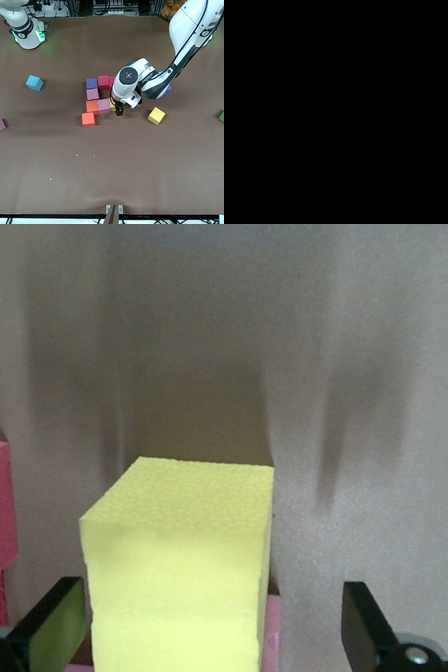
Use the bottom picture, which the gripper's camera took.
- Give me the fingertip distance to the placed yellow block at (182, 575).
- 3.3 centimeters.
